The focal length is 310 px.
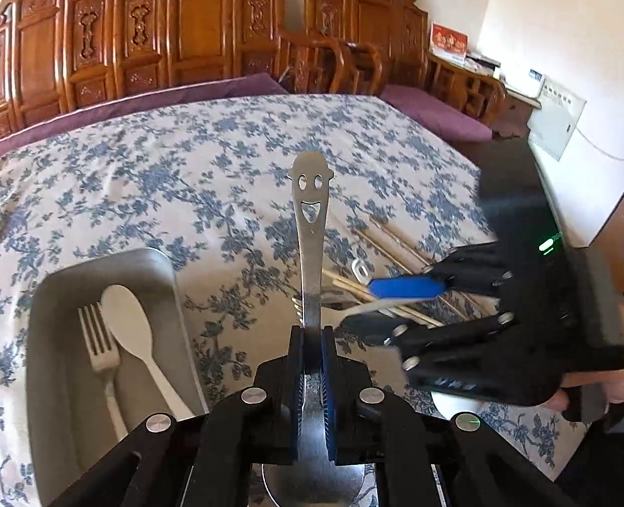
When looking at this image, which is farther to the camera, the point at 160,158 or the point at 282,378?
the point at 160,158

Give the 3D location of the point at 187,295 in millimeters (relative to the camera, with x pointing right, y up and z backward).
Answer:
(-107, -36, -249)

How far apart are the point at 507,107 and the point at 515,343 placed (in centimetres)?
163.7

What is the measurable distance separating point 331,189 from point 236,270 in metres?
0.177

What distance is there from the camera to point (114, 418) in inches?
6.13

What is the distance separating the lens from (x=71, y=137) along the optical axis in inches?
17.41

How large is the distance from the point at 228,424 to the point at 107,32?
1.371 meters

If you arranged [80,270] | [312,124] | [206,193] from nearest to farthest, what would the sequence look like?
[80,270] → [206,193] → [312,124]

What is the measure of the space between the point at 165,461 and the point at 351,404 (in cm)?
5.1

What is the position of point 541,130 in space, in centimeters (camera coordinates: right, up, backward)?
(134.1, 72.6, -132.6)

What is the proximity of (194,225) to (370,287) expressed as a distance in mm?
195

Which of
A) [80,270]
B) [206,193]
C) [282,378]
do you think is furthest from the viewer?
[206,193]

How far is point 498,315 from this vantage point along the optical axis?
5.48 inches

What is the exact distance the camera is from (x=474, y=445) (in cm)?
5.5

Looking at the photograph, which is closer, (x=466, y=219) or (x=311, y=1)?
(x=466, y=219)

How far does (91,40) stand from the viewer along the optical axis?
29.30 inches

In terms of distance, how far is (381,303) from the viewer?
0.259m

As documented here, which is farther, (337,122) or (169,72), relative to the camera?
(169,72)

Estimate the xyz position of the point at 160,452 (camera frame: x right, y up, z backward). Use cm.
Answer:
(-3.5, -4.5, -5.4)

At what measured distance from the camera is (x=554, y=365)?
0.322 ft

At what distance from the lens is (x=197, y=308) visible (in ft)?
0.794

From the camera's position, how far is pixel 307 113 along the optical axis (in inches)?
22.78

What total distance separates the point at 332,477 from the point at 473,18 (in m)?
2.244
